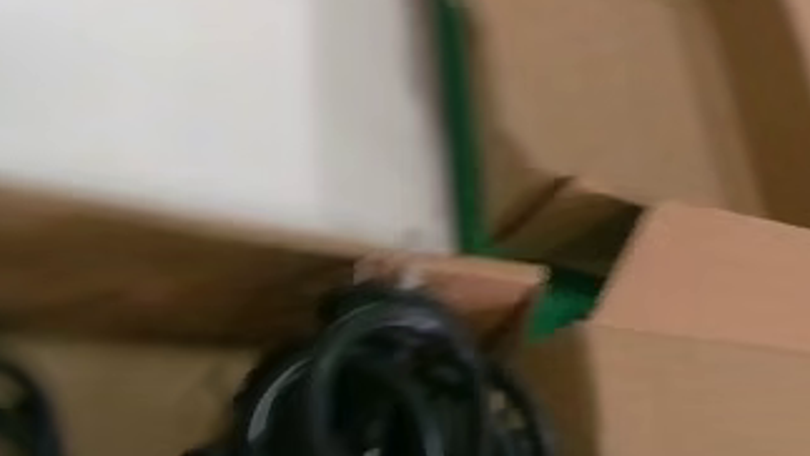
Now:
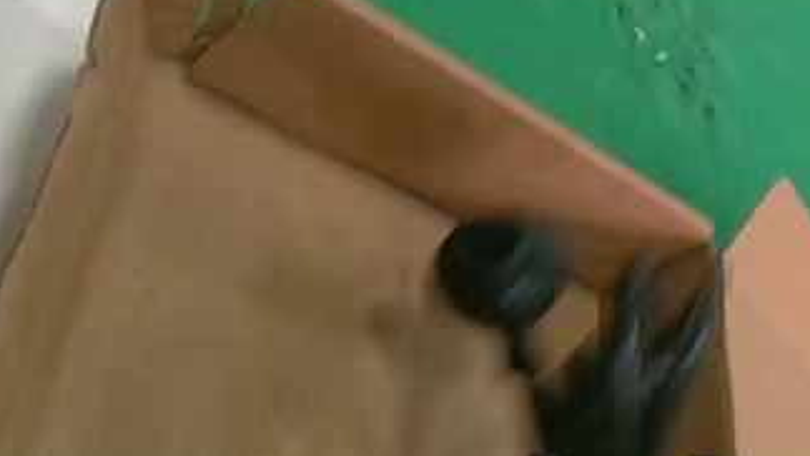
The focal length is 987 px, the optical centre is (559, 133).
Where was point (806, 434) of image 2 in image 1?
out of view
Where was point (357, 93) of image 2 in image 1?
out of view
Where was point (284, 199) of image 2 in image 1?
out of view
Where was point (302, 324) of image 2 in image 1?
out of view
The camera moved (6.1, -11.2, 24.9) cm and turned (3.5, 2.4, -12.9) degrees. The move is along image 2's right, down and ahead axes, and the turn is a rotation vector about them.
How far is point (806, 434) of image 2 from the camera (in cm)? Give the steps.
Same point in image 1: out of view, so can't triangulate
Estimated depth: about 36.9 cm
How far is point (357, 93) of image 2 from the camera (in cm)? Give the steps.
Same point in image 1: out of view, so can't triangulate
Estimated depth: about 27.5 cm
